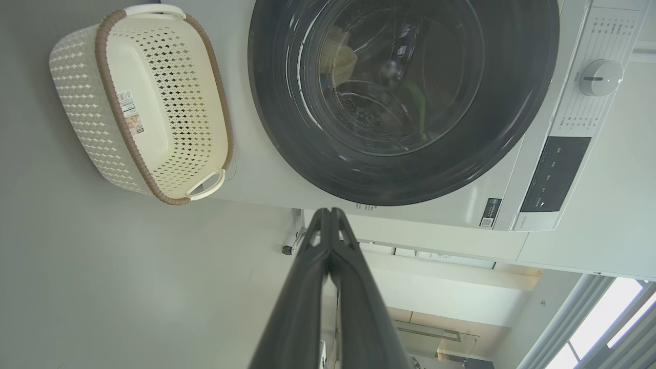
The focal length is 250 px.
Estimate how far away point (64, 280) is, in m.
0.354
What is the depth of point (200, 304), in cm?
68.9
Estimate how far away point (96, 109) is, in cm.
28.3
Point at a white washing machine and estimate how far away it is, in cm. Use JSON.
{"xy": [420, 106], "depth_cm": 44.0}
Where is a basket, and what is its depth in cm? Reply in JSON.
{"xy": [135, 70], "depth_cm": 43.4}
